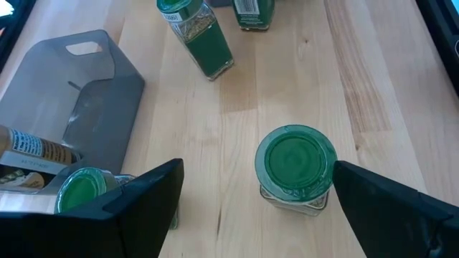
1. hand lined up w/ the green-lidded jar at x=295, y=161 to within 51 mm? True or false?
true
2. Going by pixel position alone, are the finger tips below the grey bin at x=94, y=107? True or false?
True.
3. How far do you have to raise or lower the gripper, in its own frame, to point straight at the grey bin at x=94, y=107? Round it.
It's 0.03 m down in the gripper's frame.
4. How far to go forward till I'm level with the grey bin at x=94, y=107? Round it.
0.23 m ahead.
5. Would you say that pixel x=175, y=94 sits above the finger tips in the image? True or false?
True.
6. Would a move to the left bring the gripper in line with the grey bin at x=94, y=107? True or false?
true
